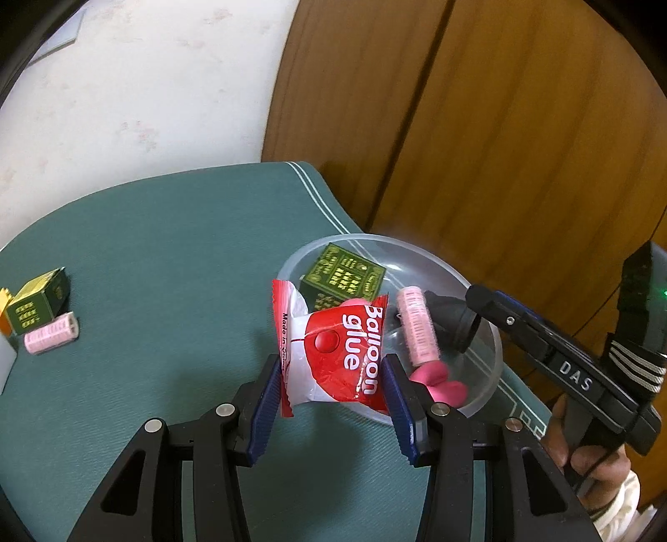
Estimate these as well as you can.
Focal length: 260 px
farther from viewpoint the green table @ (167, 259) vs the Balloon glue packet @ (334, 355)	the green table
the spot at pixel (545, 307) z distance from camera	217 mm
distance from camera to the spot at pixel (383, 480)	155 mm
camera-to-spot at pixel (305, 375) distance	110 mm
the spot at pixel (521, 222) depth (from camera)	216 mm
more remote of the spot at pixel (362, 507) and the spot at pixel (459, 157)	the spot at pixel (459, 157)
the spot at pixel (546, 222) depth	192 mm
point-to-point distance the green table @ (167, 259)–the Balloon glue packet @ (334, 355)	223 mm
